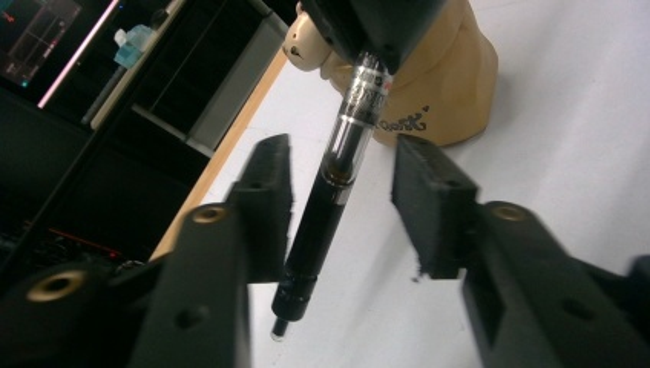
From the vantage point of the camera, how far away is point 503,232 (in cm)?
6.9

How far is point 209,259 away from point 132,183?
1.70 metres

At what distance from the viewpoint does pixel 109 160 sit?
4.731 ft

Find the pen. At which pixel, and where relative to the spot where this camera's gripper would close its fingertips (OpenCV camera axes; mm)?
(330, 190), offset (-3, 6, -9)

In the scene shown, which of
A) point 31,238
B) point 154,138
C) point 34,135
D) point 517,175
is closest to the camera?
point 517,175

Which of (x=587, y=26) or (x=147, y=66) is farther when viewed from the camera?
(x=147, y=66)

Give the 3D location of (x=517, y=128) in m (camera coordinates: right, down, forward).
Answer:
(0.100, -0.029, 0.172)

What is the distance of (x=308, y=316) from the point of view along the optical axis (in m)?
0.20

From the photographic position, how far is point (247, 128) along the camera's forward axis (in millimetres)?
402

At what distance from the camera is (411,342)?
157 millimetres

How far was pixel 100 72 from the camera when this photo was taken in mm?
1361

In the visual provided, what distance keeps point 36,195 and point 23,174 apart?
0.10 metres

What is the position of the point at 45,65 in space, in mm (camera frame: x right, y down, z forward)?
(-1066, -455, 1256)

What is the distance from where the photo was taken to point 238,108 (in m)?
1.72

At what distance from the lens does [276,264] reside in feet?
0.28

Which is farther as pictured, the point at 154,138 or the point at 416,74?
the point at 154,138

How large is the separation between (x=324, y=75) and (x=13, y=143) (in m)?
1.58

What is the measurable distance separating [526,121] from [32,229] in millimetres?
1245
